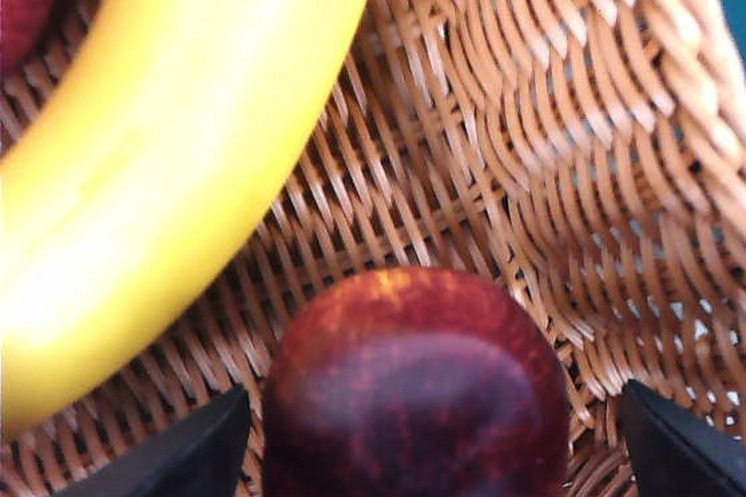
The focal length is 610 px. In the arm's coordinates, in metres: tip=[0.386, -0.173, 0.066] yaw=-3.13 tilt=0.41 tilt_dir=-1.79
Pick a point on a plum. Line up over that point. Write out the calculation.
Plum: pixel (417, 421)
Spot straight below the gripper: (442, 400)
Error right in the image: about -0.007 m
Error up in the image: about 0.003 m
Image right, in the arm's axes = (cos(yaw), sin(yaw)) = (cos(-3.13), sin(-3.13)) = (-1.000, -0.012)
Image up, in the arm's axes = (-sin(yaw), cos(yaw)) = (0.012, -1.000)
Move = error right * image right + error up * image up = -0.007 * (-1.000, -0.012) + 0.003 * (0.012, -1.000) = (0.007, -0.003) m
Target = tip + move = (0.386, -0.173) + (0.007, -0.003) = (0.393, -0.176) m
Distance to move = sqrt(0.007^2 + (-0.003)^2) = 0.008 m
Lined up already (within 0.02 m)? 0.008 < 0.02, so yes
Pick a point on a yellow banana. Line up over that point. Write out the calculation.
Yellow banana: pixel (162, 174)
Spot straight below the gripper: (442, 400)
Error right in the image: about -0.049 m
Error up in the image: about 0.043 m
Image right, in the arm's axes = (cos(yaw), sin(yaw)) = (cos(-3.13), sin(-3.13)) = (-1.000, -0.012)
Image up, in the arm's axes = (-sin(yaw), cos(yaw)) = (0.012, -1.000)
Move = error right * image right + error up * image up = -0.049 * (-1.000, -0.012) + 0.043 * (0.012, -1.000) = (0.050, -0.042) m
Target = tip + move = (0.386, -0.173) + (0.050, -0.042) = (0.436, -0.215) m
Distance to move = sqrt(0.050^2 + (-0.042)^2) = 0.065 m
Lined up already (within 0.02 m)? 0.065 >= 0.02, so no
